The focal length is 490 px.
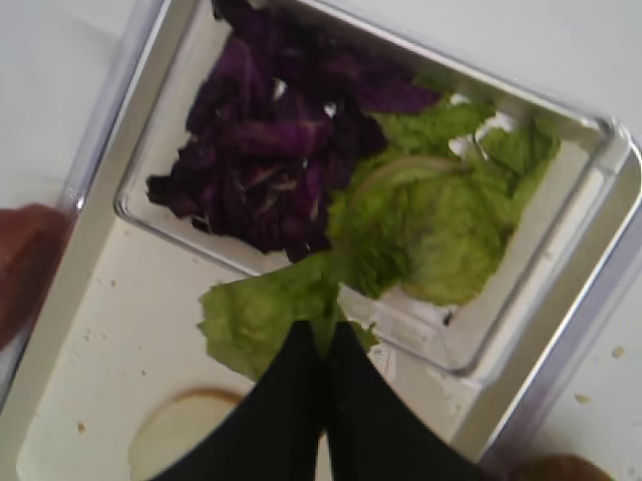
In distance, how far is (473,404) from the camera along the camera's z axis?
0.915 feet

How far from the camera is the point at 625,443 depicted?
27.2 cm

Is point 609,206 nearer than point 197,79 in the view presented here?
Yes

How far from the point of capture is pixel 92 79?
0.282 m

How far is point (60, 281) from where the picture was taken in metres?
0.286

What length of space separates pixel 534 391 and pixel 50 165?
30.7cm

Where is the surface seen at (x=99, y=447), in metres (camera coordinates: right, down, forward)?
(-0.141, 0.140, 0.311)

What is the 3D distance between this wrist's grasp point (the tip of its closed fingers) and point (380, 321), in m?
0.165

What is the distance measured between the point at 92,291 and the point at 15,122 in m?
0.109

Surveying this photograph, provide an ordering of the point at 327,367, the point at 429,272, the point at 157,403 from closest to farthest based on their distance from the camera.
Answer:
the point at 327,367
the point at 429,272
the point at 157,403

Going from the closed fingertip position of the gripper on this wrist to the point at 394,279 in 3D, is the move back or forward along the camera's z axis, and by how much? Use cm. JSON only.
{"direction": "forward", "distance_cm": 12.3}

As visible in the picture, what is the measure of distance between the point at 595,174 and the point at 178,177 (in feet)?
0.712

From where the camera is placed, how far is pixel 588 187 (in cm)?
25.4

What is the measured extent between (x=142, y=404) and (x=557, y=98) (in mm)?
295

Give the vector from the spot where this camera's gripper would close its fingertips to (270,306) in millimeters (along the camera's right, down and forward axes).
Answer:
(-14, -12, 9)

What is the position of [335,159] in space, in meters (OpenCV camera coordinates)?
(0.006, -0.034, 0.252)

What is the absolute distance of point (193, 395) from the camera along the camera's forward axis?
0.291 meters

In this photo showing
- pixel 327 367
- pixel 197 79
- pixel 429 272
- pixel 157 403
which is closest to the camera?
pixel 327 367

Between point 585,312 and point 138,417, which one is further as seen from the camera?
point 138,417

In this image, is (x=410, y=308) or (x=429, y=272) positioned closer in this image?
(x=429, y=272)

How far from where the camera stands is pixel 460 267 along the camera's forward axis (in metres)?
0.248

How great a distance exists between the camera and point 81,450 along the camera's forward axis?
313 mm

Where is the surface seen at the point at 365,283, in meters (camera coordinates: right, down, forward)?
(0.020, 0.028, 0.239)

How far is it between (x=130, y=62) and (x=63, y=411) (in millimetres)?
219

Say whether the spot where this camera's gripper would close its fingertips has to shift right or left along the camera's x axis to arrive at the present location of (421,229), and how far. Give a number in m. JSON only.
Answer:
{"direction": "right", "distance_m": 0.051}

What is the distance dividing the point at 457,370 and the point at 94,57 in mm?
272

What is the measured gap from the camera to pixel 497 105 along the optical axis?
9.77 inches
